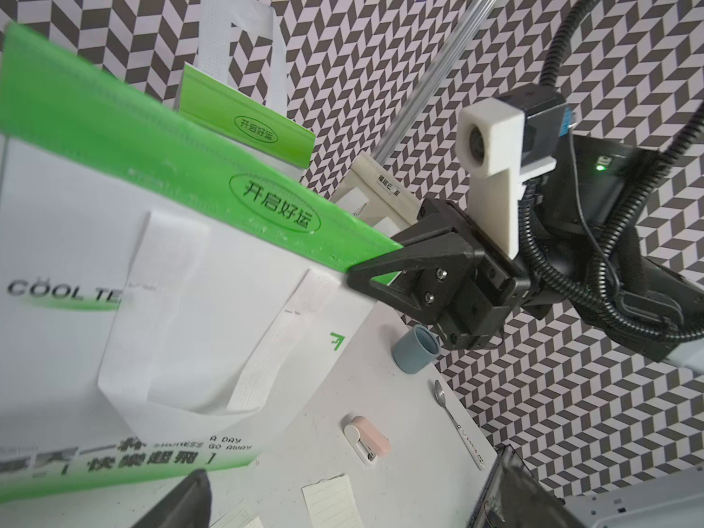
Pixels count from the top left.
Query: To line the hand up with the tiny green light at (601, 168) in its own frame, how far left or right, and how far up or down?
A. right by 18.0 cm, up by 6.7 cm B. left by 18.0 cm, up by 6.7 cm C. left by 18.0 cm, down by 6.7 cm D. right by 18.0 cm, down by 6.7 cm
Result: A
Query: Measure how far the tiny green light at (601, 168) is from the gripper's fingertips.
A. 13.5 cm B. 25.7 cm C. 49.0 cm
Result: B
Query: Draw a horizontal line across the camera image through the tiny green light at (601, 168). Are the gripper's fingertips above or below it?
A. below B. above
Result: A
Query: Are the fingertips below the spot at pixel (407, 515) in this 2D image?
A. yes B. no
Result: B
